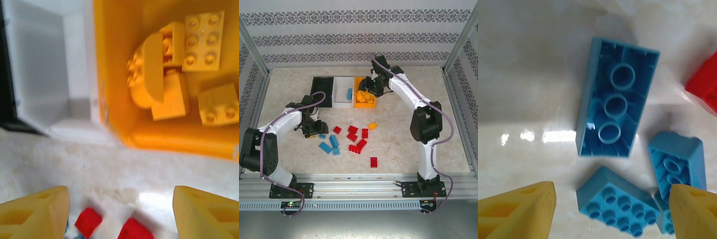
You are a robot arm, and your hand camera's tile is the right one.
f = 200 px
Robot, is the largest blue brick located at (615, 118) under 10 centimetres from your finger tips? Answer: Yes
